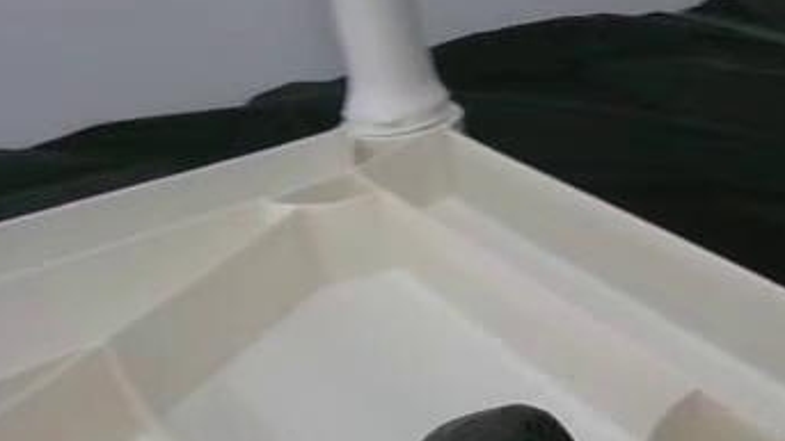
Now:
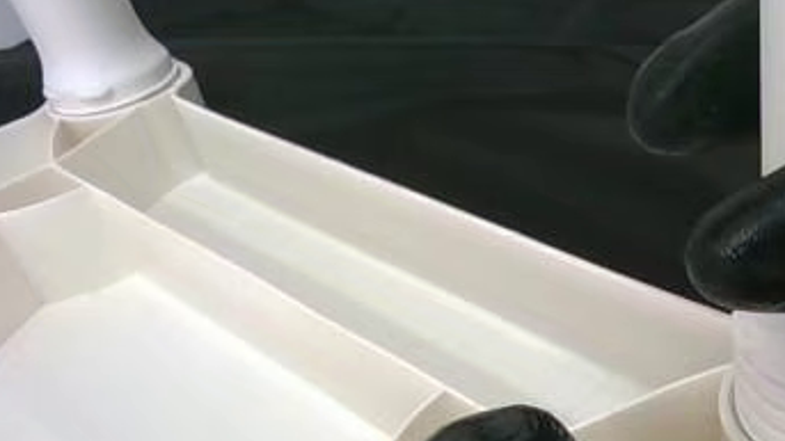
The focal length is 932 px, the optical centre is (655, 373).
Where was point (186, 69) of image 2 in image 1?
[459, 110]
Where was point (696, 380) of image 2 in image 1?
out of view
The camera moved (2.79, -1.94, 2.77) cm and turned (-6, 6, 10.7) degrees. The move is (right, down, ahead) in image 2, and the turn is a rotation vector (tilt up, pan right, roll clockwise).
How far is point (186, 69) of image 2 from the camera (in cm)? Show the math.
In image 1: (459, 110)
Lens distortion: small
Corrected for the turn = (459, 110) rotated by (6, -6, -10.7) degrees = (287, 45)
Shift in x = 287 - 186 = 101 px
Pixels from centre = 287 - 655 = -368 px
Depth = (focal length × move right - pixels from centre × move ahead) / shift = (932 × 2.79 - (-368) × 2.77) / 101 = (2600.28 - (-1019.36)) / 101 = 3619.64 / 101 = 35.8 cm
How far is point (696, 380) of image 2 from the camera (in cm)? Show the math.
In image 1: out of view, so can't triangulate
Depth by eye ≈ 18.9 cm
